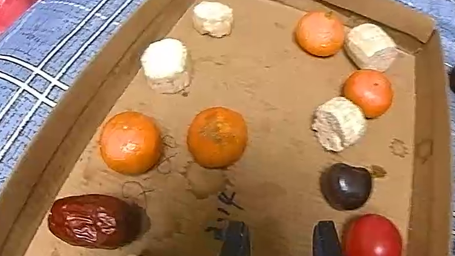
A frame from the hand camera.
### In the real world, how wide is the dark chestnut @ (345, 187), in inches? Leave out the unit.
1.1

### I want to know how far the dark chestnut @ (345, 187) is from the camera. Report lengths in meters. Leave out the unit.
0.193

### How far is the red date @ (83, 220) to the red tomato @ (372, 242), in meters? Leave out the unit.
0.136

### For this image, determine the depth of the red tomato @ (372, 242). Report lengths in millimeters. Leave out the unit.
172

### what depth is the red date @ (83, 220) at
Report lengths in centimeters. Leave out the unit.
14.6

